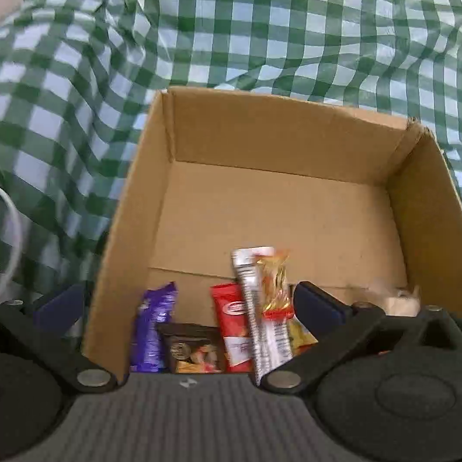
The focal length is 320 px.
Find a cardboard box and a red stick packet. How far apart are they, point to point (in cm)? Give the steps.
Cardboard box: pixel (355, 190), depth ~ 34.0 cm
Red stick packet: pixel (229, 306), depth ~ 26.5 cm
Offset across the image ~ 18.8 cm
Depth offset = 34.0 - 26.5 = 7.5 cm
Straight-line distance = sqrt(offset across the image**2 + depth offset**2) = sqrt(18.8**2 + 7.5**2) = 20.2 cm
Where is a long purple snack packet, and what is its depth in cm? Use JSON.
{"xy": [155, 310], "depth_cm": 24.8}
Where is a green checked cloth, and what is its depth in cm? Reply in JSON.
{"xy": [410, 16], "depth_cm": 37.6}
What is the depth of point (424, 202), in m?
0.26
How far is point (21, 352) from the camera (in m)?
0.07
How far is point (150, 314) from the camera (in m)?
0.25
